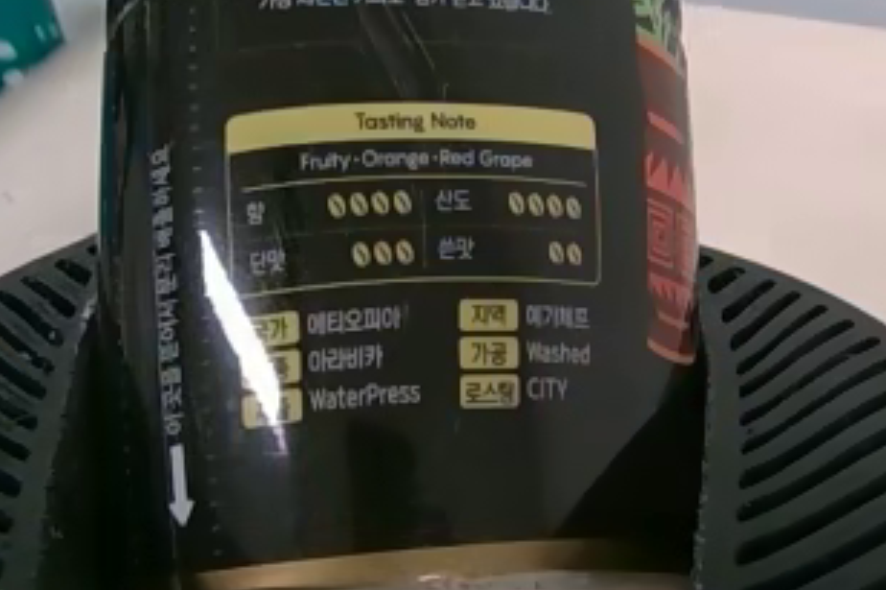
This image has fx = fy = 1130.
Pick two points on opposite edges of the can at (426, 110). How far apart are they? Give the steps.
True size ≈ 5.4 cm
Endpoints: (104, 110), (686, 110)
Size in the image = 686 - 104 = 582 px
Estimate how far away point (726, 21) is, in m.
0.49
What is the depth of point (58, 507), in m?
0.09
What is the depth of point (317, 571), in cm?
8.9
